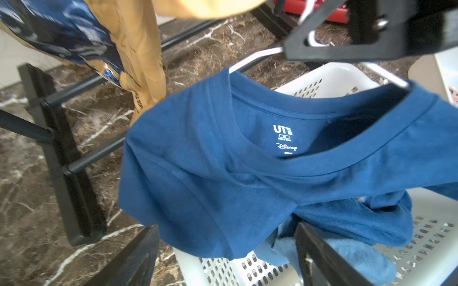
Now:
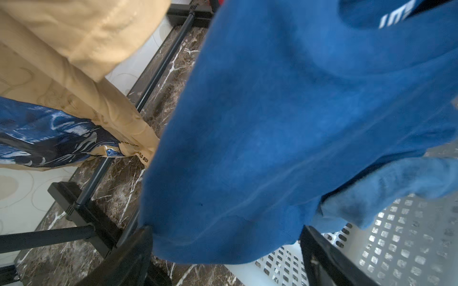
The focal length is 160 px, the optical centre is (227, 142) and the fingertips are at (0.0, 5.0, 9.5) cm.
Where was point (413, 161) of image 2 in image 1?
[366, 247]
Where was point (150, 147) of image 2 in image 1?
[155, 98]
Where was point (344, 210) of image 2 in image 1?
[293, 253]
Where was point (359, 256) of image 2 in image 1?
out of view
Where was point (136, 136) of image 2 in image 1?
[150, 80]
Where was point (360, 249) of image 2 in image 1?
[289, 284]
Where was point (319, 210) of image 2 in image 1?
[271, 241]
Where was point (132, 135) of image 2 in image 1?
[147, 77]
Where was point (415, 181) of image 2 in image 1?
[360, 264]
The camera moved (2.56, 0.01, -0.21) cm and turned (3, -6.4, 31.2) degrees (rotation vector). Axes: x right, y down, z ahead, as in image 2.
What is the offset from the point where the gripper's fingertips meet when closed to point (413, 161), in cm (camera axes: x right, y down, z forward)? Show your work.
Match in image 1: (366, 247)
Lens distortion: small, but non-square pixels can throw off triangulation
Estimated depth ≈ 12.4 cm
Right of the camera ≈ 14.5 cm
Down from the camera ≈ 1.3 cm
From the fingertips = (right, down, depth) - fingertips = (14.5, 1.3, 12.4) - (0.0, 5.0, 9.5) = (14.5, -3.7, 2.9) cm
Would the fingertips close on that exact spot? no
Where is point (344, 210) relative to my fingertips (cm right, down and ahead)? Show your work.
Match in image 1: (293, 253)
Lens distortion: small, but non-square pixels can throw off triangulation
Estimated depth ≈ 15.8 cm
Right of the camera ≈ 11.6 cm
Down from the camera ≈ 6.3 cm
From the fingertips = (right, down, depth) - fingertips = (11.6, 6.3, 15.8) - (0.0, 5.0, 9.5) = (11.6, 1.3, 6.3) cm
Would the fingertips close on that exact spot? no
